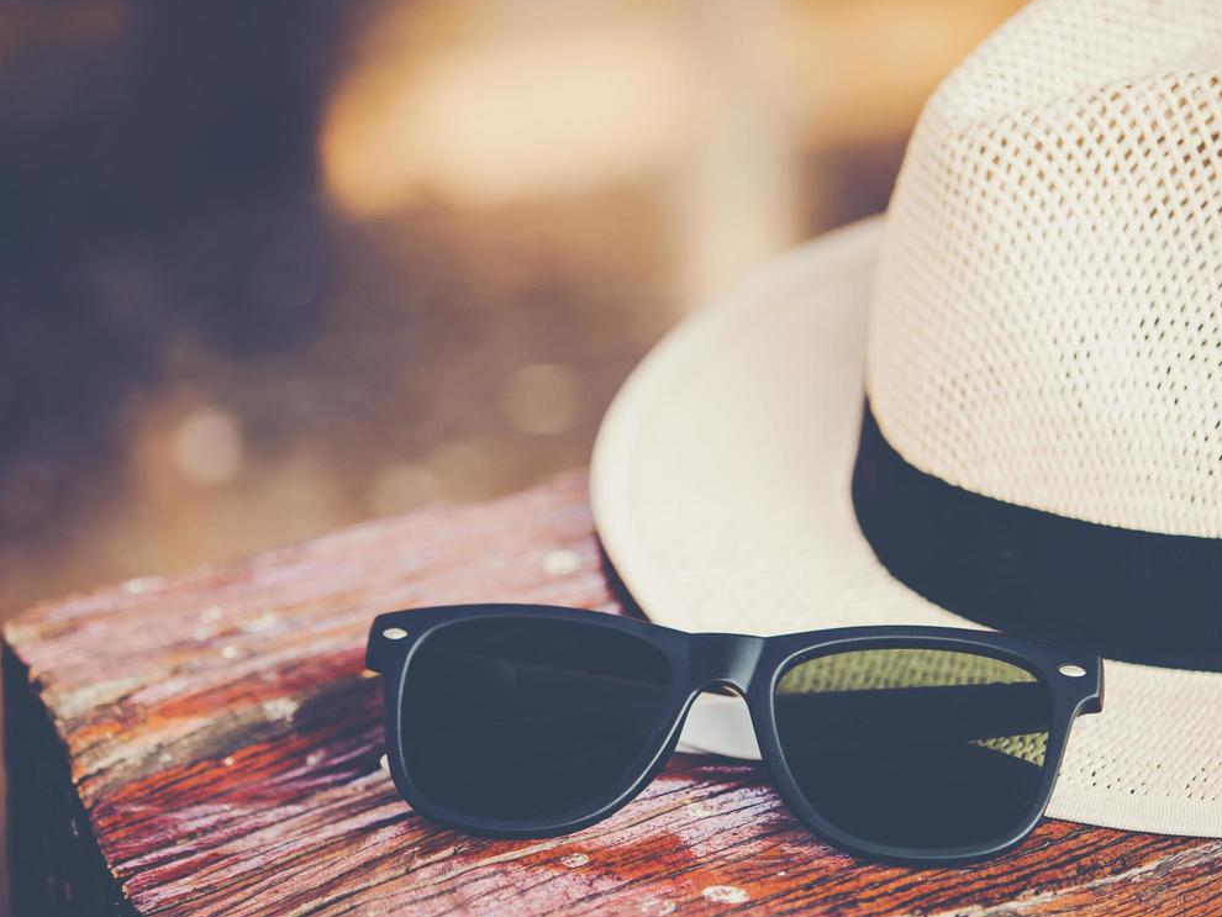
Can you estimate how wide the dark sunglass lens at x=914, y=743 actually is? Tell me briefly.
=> Around 5.3 cm, I'd say.
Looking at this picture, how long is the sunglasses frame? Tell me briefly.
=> Around 14.1 cm, longest side.
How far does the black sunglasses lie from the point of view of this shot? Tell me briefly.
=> The depth is 36.5 cm.
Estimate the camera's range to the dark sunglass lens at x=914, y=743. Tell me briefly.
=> Estimated at 36.0 cm.
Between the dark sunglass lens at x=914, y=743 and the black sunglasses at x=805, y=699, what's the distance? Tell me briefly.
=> Approximately 2.3 cm.
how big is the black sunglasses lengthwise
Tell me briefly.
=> That's around 14.2 cm.
